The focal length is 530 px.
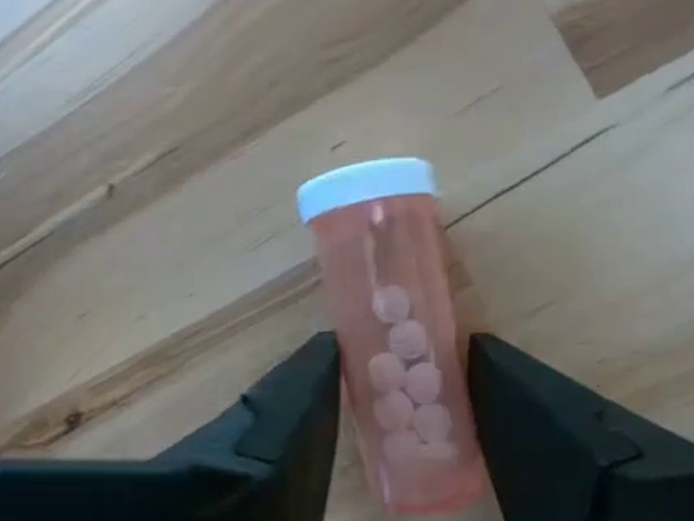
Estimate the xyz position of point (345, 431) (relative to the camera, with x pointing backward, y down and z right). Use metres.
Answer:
(-0.104, 0.034, 0.000)

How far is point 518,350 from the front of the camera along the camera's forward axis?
0.312 ft

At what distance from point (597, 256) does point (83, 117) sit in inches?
4.80

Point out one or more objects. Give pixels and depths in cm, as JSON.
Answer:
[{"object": "white cap", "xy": [364, 190], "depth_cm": 8.9}, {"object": "pink medicine bottle", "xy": [397, 329], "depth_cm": 8.9}]

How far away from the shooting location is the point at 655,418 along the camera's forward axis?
3.54 inches

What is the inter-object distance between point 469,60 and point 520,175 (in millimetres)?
25

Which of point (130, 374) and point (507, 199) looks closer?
point (507, 199)

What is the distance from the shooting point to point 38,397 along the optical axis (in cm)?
13.5

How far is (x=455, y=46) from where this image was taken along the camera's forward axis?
103 millimetres

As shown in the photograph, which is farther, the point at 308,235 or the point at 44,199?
the point at 44,199

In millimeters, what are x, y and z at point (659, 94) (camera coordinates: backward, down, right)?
(-91, -30, 56)

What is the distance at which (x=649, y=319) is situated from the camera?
9.1cm

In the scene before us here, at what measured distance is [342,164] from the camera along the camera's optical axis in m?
0.110

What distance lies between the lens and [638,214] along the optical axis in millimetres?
92

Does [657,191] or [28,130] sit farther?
[28,130]

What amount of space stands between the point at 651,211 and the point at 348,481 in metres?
0.077

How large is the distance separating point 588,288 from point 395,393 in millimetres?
40

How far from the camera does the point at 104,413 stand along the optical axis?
0.128m
